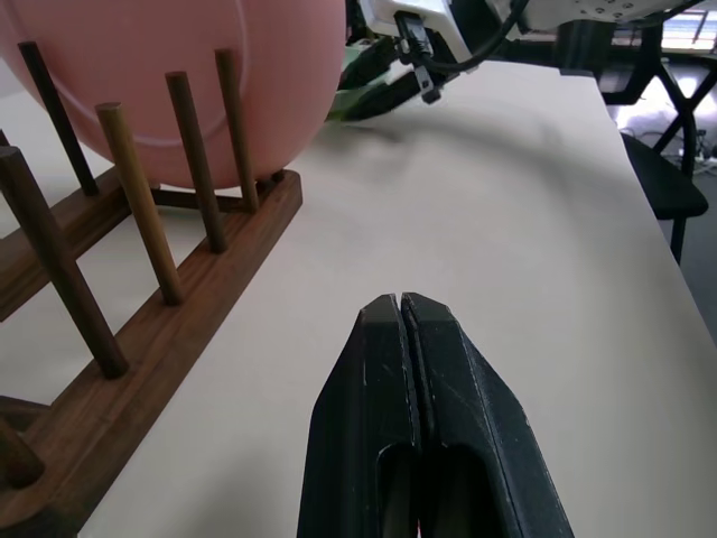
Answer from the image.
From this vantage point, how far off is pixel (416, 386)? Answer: Maybe 69 millimetres.
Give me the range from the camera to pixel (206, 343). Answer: Looks like 185 millimetres.
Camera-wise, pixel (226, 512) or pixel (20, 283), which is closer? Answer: Pixel (226, 512).
